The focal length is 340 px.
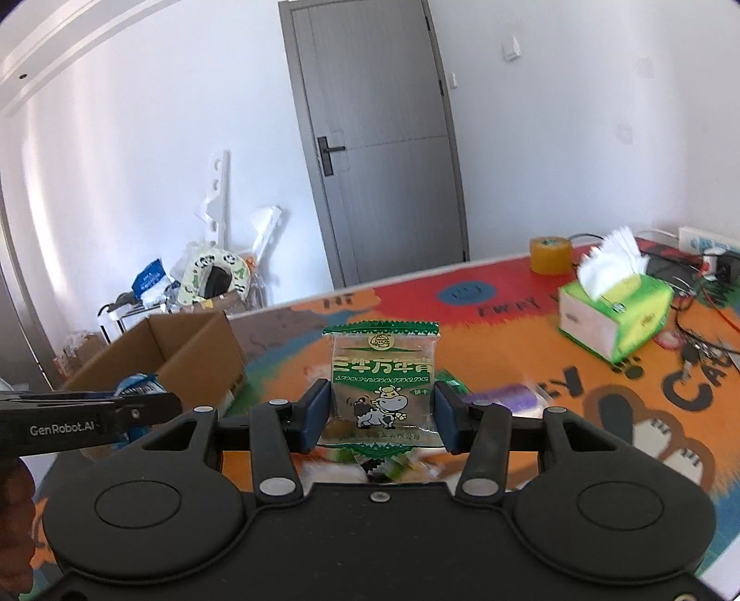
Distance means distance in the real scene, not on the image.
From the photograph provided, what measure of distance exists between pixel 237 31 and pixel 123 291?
1818 millimetres

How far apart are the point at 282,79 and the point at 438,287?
1701 mm

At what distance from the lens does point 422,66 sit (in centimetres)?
165.0

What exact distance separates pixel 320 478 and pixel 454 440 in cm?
17.5

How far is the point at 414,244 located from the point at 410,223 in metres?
0.129

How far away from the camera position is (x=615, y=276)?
0.328 m

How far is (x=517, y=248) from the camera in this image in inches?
57.91

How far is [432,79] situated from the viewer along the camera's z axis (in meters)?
1.689

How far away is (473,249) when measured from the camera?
204.0cm

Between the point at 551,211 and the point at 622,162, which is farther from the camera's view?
the point at 551,211

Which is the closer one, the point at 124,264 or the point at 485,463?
the point at 485,463

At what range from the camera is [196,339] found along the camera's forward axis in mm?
322

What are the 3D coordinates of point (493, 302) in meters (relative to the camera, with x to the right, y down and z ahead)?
(0.167, -0.003, 0.496)

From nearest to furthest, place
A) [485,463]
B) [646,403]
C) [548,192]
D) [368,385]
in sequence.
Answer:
[485,463] → [368,385] → [646,403] → [548,192]

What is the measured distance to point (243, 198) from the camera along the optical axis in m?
1.801

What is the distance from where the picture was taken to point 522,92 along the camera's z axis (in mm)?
1024

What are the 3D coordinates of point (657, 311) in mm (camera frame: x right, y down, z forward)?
(322, 9, 308)

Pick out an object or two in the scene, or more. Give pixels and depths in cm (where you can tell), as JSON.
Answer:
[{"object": "green tissue box", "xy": [620, 315], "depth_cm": 29.0}, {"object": "charger", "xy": [725, 267]}, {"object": "yellow tape roll", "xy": [551, 254], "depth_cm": 53.3}]
